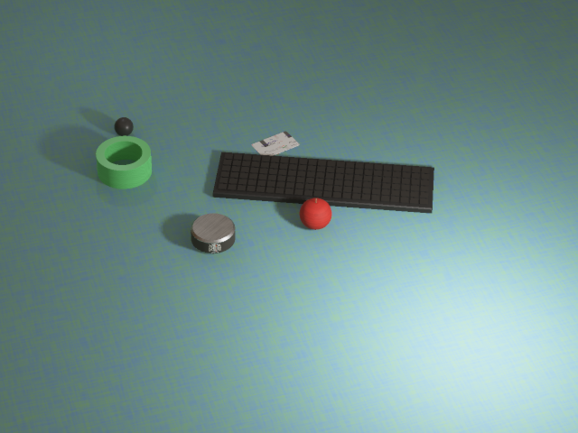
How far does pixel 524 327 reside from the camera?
2794 millimetres

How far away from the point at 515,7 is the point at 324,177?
778 millimetres

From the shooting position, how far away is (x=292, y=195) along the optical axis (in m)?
3.04

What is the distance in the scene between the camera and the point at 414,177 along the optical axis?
3.08 meters

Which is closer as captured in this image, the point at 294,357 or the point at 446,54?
the point at 294,357

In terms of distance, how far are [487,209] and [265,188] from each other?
0.44 metres

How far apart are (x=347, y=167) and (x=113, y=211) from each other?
0.48 metres

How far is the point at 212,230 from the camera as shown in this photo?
292.9cm

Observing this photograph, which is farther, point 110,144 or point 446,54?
point 446,54

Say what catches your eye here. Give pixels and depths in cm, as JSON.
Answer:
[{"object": "card", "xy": [275, 144], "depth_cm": 317.9}, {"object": "ball", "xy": [124, 126], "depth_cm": 316.7}]

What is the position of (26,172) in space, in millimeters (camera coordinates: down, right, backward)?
(-88, -529, -3104)

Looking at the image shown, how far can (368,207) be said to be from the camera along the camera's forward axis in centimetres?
303.0

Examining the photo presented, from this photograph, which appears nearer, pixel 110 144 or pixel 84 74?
pixel 110 144

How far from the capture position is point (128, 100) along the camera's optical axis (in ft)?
10.78

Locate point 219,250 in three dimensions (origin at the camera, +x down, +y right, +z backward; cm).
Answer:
(6.4, -13.3, -292.3)

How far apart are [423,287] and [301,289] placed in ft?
0.75

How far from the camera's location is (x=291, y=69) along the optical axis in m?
3.38

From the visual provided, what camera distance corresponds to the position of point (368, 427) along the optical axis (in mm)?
2614
